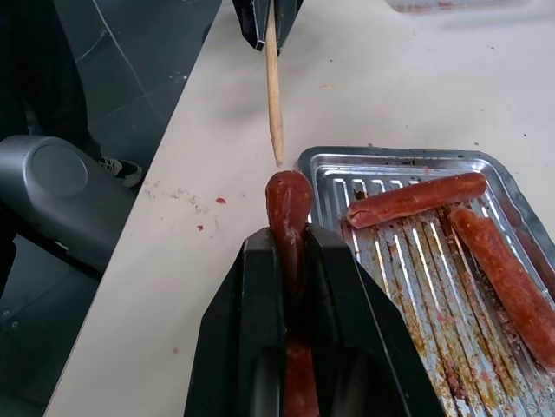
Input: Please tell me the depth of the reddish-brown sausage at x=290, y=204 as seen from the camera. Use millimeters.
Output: Roughly 91 millimeters.
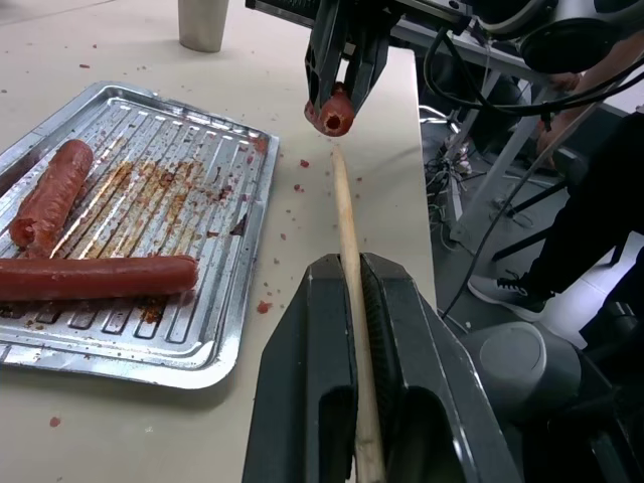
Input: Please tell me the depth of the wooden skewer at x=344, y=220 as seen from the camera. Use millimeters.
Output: Roughly 120 millimeters.
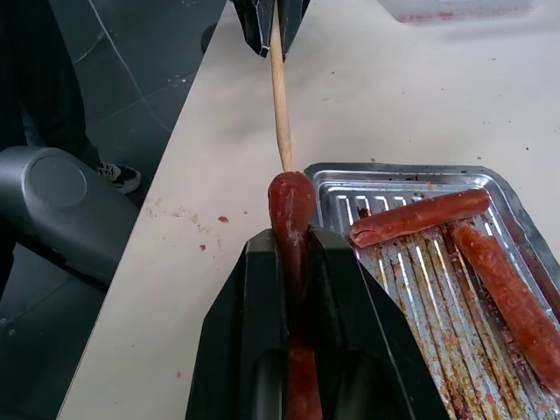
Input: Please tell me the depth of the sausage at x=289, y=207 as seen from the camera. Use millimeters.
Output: Roughly 90 millimeters.
